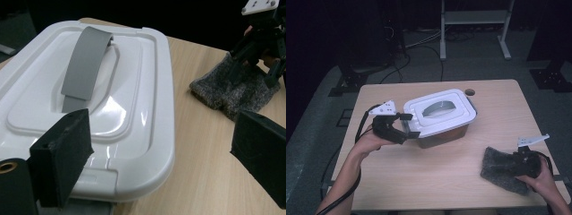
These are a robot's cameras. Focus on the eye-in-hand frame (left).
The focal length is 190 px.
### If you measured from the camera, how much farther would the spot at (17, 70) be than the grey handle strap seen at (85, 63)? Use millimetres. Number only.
32

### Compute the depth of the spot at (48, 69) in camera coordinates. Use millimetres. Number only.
202

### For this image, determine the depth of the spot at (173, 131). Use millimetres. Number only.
152

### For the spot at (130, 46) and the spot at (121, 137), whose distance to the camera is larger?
spot at (130, 46)

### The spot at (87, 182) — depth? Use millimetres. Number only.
121

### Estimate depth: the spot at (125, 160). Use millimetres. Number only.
130

